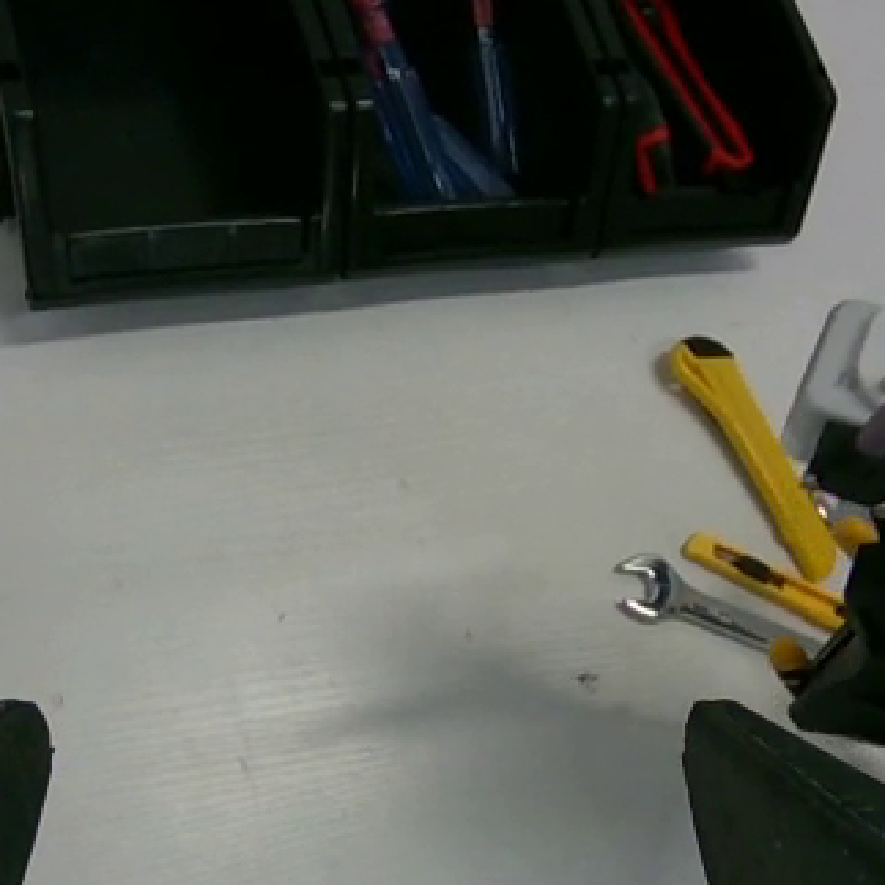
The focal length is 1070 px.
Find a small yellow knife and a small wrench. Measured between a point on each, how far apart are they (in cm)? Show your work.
Small yellow knife: at (705, 365), depth: about 48.6 cm
Small wrench: at (667, 598), depth: about 45.8 cm
Difference across the image: about 10.9 cm
Depth difference = 48.6 - 45.8 = 2.8 cm
Distance = sqrt(difference across the image^2 + depth difference^2) = sqrt(10.9^2 + 2.8^2) = 11.3 cm
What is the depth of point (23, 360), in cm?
39.3
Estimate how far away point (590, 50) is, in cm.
42.9
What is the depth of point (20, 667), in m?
0.36
